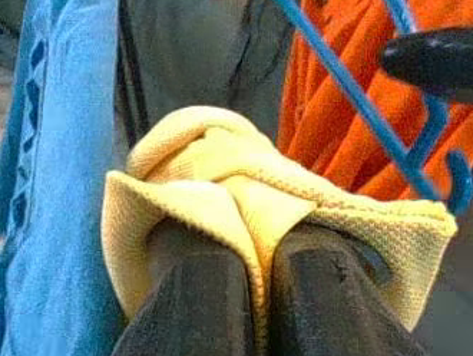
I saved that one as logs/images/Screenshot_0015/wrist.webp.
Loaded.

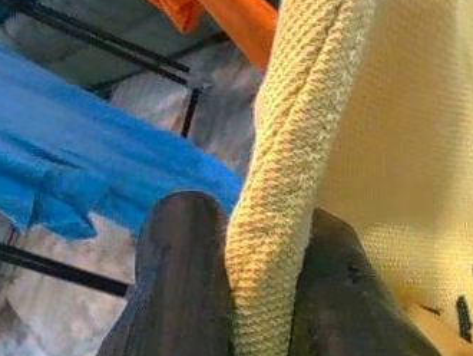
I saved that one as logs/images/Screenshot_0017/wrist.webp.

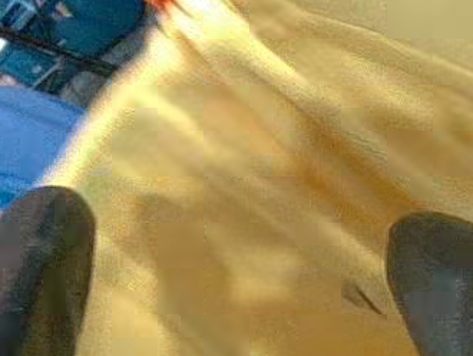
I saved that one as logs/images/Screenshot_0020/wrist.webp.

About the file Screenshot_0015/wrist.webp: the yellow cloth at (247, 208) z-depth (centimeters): 9.3
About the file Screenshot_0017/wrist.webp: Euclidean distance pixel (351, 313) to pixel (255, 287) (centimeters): 1.1
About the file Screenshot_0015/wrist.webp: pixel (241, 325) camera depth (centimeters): 6.5
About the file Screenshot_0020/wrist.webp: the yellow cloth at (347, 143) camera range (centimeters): 11.7
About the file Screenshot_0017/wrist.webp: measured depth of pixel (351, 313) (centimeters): 6.2
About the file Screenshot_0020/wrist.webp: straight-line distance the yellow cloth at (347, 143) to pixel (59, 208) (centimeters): 5.8
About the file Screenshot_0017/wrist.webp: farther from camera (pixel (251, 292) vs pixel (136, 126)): pixel (136, 126)
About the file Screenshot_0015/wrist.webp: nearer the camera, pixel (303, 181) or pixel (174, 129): pixel (303, 181)
